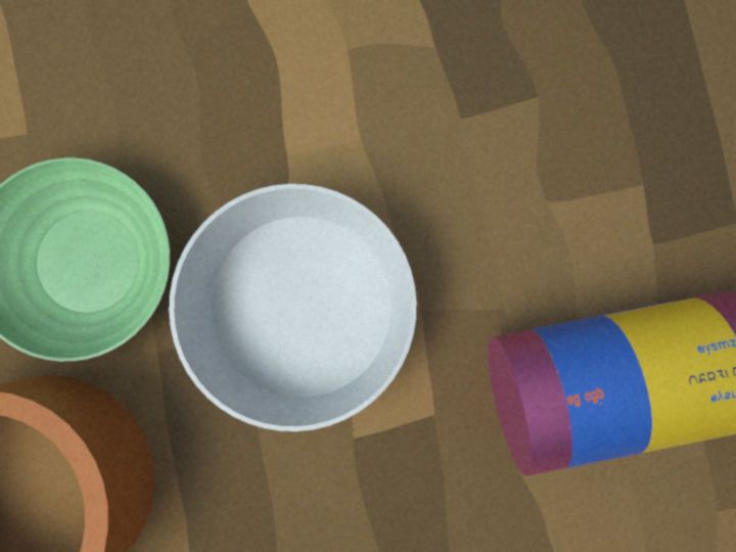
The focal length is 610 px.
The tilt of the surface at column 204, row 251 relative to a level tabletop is 78 degrees.
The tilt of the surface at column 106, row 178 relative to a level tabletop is 49 degrees.
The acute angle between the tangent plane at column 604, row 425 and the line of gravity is 72 degrees.
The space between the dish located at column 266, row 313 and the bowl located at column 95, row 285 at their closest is 0.3 inches.
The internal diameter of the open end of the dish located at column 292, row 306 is 3.6 inches.
